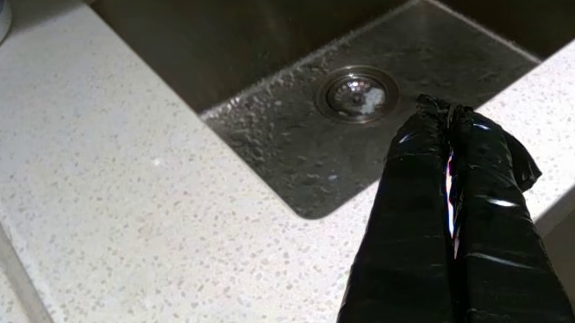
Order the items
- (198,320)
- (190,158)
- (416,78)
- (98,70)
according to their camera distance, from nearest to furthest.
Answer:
(198,320) < (190,158) < (98,70) < (416,78)

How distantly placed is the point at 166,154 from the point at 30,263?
0.377ft

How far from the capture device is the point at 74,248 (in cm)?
40.4

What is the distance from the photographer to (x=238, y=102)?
80.1cm

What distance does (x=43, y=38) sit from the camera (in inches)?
22.87

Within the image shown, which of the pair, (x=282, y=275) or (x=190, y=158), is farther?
(x=190, y=158)

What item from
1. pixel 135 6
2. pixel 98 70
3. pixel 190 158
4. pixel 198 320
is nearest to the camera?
pixel 198 320

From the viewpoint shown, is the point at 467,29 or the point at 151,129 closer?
the point at 151,129

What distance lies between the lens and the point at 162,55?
0.713 m

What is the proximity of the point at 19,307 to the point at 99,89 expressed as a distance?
231 mm

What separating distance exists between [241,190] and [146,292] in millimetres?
92

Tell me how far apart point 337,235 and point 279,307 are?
0.200 ft

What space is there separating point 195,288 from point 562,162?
265mm

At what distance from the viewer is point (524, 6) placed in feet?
2.456

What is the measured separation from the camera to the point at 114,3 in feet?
2.122

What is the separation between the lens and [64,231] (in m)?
0.417

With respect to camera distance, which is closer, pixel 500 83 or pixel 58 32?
pixel 58 32

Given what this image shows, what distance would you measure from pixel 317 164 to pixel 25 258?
37.4 cm

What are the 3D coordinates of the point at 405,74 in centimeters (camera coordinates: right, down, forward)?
(17.1, -12.5, 80.1)

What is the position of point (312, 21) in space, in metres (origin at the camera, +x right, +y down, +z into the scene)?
(0.038, -0.201, 0.818)

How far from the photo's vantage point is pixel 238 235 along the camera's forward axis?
1.262 feet

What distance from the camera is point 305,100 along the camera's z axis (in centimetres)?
79.2

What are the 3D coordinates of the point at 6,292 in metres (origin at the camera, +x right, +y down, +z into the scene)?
(-0.152, 0.073, 0.339)
